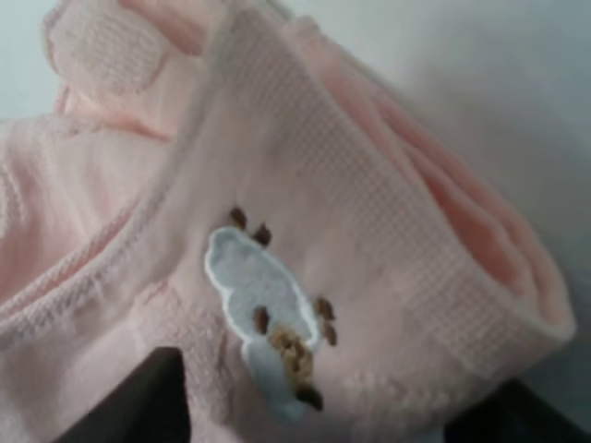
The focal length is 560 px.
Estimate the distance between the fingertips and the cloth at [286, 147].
Approx. 51 millimetres
